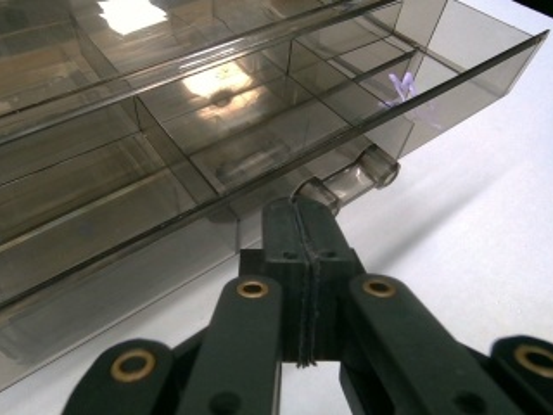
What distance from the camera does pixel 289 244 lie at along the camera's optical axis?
8.7cm

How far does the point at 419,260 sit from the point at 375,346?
0.510 ft

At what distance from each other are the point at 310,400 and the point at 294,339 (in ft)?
0.30

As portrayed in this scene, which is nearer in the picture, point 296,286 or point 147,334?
point 296,286

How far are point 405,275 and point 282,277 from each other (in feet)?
0.45

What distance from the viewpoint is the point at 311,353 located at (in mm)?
82

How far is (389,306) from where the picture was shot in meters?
0.07

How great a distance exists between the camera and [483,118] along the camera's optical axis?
0.29 meters

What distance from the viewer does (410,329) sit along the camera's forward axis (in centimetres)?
6.2

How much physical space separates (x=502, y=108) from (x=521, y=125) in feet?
0.07

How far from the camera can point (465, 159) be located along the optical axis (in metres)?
0.26

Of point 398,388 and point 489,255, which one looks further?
point 489,255

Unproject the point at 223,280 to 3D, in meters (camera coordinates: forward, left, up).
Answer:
(0.185, 0.026, -0.036)

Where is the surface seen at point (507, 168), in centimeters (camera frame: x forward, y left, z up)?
(25.7, -15.2, 2.6)

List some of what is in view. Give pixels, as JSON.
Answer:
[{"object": "clear knob", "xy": [353, 180]}]

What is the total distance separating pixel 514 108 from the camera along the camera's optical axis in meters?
0.30

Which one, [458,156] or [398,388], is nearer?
[398,388]

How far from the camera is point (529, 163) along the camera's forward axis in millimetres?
262
